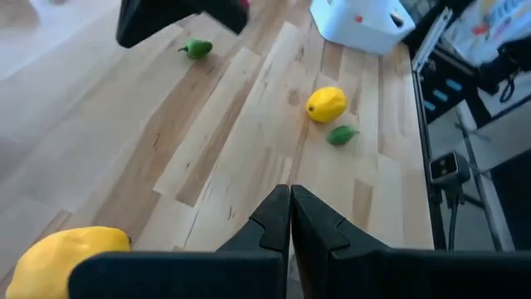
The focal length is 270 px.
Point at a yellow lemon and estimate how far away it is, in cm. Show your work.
Pixel: (327, 100)
Edges: (308, 113), (344, 95)
Size in the image = √((344 - 308)² + (113 - 95)²) = 40 px
True size ≈ 5.7 cm
Distance = focal length × true size / size in the image = 270 × 5.7 / 40 = 38.5 cm
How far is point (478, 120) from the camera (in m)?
2.310
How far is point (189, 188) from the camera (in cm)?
27.8
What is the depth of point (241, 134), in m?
0.341
